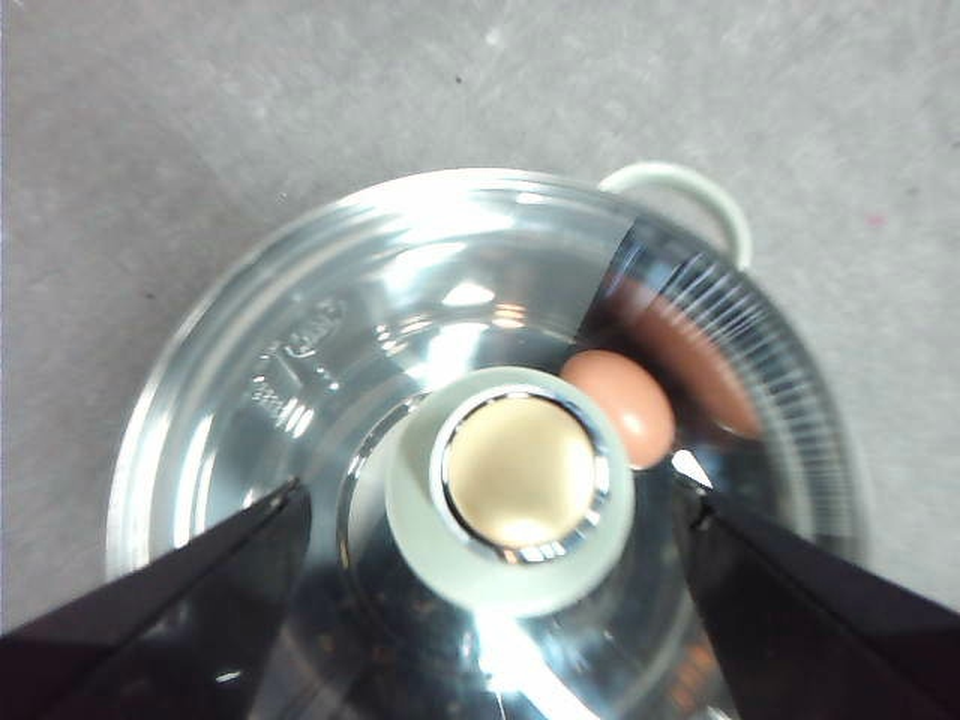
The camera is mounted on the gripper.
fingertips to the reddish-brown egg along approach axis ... 15.0 cm
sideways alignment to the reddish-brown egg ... right: 5.6 cm
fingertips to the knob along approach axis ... 3.6 cm
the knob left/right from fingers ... right: 0.7 cm
